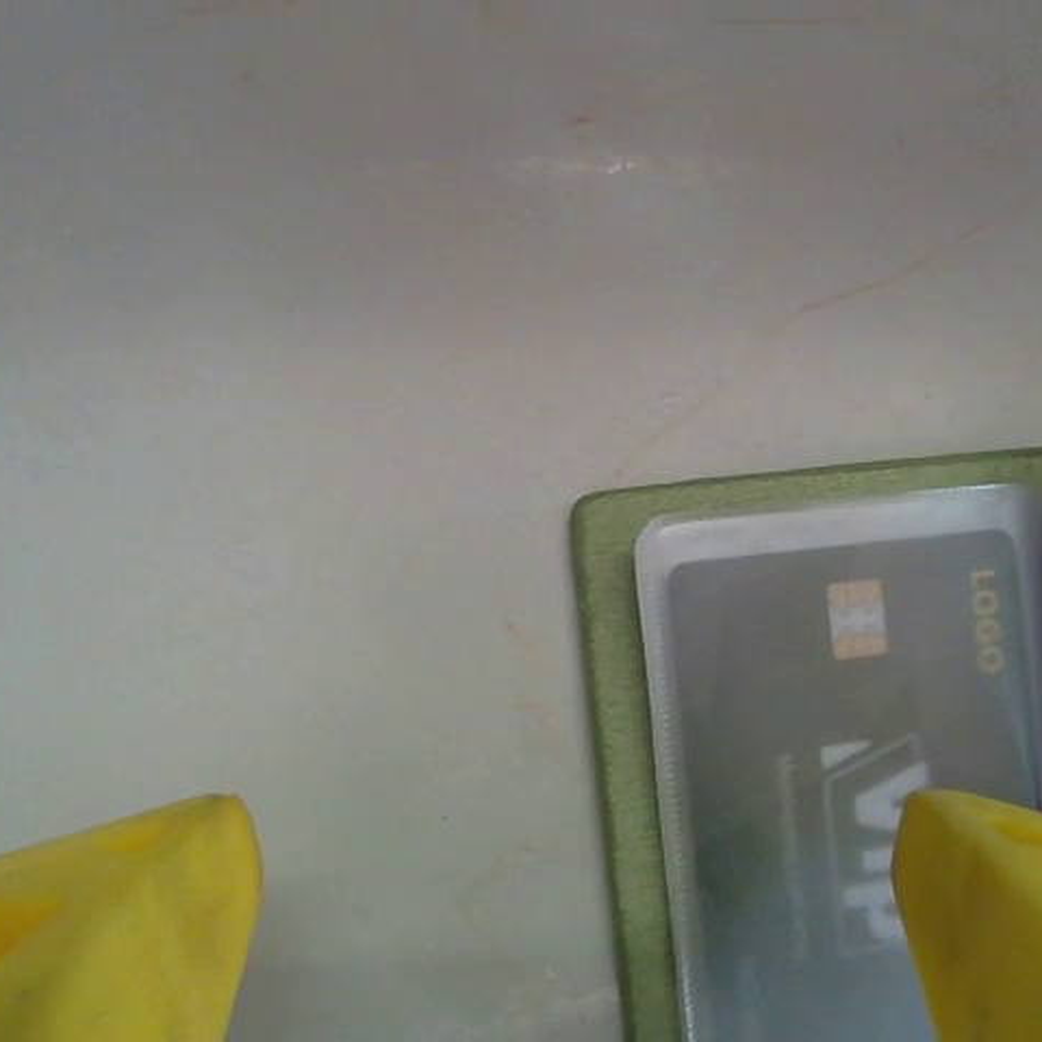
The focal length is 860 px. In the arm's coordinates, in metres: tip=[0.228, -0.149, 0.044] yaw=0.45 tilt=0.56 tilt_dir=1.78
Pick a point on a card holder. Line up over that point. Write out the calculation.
Card holder: at (606, 736)
Where the gripper would land: (542, 778)
Error right in the image ~ 0.009 m
Error up in the image ~ 0.005 m
Image right, in the arm's axes = (cos(yaw), sin(yaw)) = (cos(0.45), sin(0.45)) = (0.900, 0.435)
Image up, in the arm's axes = (-sin(yaw), cos(yaw)) = (-0.435, 0.900)
Move = error right * image right + error up * image up = 0.009 * (0.900, 0.435) + 0.005 * (-0.435, 0.900) = (0.006, 0.008) m
Target = tip + move = (0.228, -0.149) + (0.006, 0.008) = (0.234, -0.141) m
Length of the move = sqrt(0.006**2 + 0.008**2) = 0.010 m
Lined up before moving (within 0.02 m)? 0.010 < 0.02, so yes
